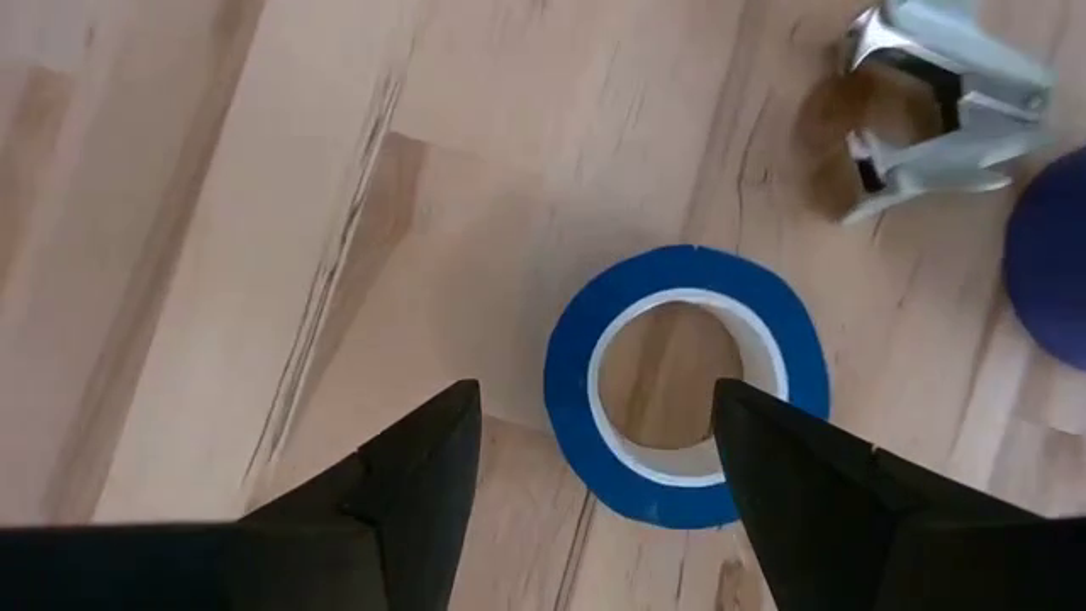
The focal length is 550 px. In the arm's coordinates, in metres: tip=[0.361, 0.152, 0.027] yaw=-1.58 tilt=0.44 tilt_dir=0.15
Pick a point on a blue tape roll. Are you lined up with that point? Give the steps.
Blue tape roll: at (689, 389)
Where the gripper would land: (605, 393)
Offset right in the image ~ 0.021 m
Offset up in the image ~ 0.000 m
Image right, in the arm's axes = (cos(yaw), sin(yaw)) = (cos(-1.58), sin(-1.58)) = (-0.009, -1.000)
Image up, in the arm's axes = (-sin(yaw), cos(yaw)) = (1.000, -0.009)
Move = offset right * image right + offset up * image up = 0.021 * (-0.009, -1.000) + 0.000 * (1.000, -0.009) = (0.000, -0.021) m
Target = tip + move = (0.361, 0.152) + (0.000, -0.021) = (0.361, 0.131) m
Length of the move = sqrt(0.000**2 + (-0.021)**2) = 0.021 m
Lined up (within 0.02 m)? 0.021 >= 0.02, so no
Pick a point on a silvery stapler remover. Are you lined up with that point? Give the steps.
Silvery stapler remover: at (942, 102)
Where the gripper would land: (605, 393)
Offset right in the image ~ 0.080 m
Offset up in the image ~ 0.069 m
Image right, in the arm's axes = (cos(yaw), sin(yaw)) = (cos(-1.58), sin(-1.58)) = (-0.009, -1.000)
Image up, in the arm's axes = (-sin(yaw), cos(yaw)) = (1.000, -0.009)
Move = offset right * image right + offset up * image up = 0.080 * (-0.009, -1.000) + 0.069 * (1.000, -0.009) = (0.068, -0.081) m
Target = tip + move = (0.361, 0.152) + (0.068, -0.081) = (0.429, 0.071) m
Length of the move = sqrt(0.068**2 + (-0.081)**2) = 0.106 m
Lined up (within 0.02 m)? 0.106 >= 0.02, so no
